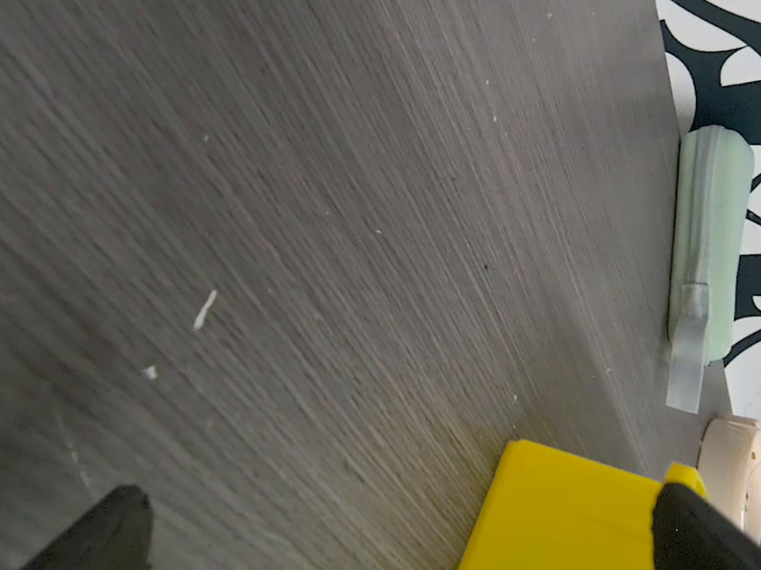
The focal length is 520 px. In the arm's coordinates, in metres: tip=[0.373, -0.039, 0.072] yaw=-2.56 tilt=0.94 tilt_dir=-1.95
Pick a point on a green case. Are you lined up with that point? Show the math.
Green case: at (711, 235)
Spot straight below the gripper: (214, 441)
Offset right in the picture ≈ 0.393 m
Offset up in the picture ≈ 0.048 m
Picture right, in the arm's axes = (cos(yaw), sin(yaw)) = (cos(-2.56), sin(-2.56)) = (-0.836, -0.549)
Picture up, in the arm's axes = (-sin(yaw), cos(yaw)) = (0.549, -0.836)
Move = offset right × picture right + offset up × picture up = 0.393 × (-0.836, -0.549) + 0.048 × (0.549, -0.836) = (-0.302, -0.256) m
Target = tip + move = (0.373, -0.039) + (-0.302, -0.256) = (0.071, -0.295) m
Distance to move = √((-0.302)² + (-0.256)²) = 0.396 m
Lined up (within 0.02 m)? 0.396 ≥ 0.02, so no
